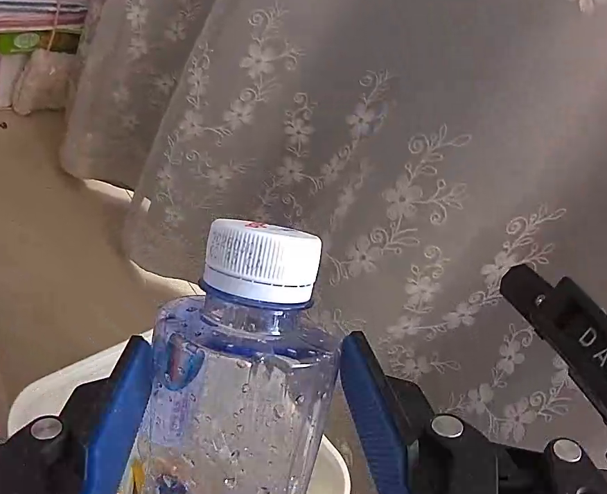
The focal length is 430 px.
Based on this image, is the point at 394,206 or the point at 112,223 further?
the point at 112,223

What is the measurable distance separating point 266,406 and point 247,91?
0.428m

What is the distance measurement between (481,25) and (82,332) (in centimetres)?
63.4

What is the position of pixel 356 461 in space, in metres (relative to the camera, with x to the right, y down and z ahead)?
(0.083, 0.303, 0.551)

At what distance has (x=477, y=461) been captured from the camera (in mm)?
69

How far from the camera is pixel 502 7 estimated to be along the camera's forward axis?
28.8 cm

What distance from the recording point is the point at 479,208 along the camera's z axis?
0.343 meters

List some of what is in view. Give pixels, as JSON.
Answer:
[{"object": "clear plastic bottle", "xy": [229, 447]}, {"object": "grey lace curtain", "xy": [393, 59]}]

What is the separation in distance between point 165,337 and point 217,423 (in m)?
0.026

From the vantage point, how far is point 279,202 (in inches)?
22.34

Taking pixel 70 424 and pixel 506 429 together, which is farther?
pixel 506 429

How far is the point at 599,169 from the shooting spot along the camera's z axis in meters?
0.308

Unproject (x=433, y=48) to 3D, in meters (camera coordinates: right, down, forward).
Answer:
(0.129, -0.186, 0.362)

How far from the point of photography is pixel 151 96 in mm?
636

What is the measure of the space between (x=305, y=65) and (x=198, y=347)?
41.8cm

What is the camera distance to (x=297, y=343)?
0.109m

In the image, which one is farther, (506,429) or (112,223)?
(112,223)

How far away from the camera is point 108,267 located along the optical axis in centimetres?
66.5
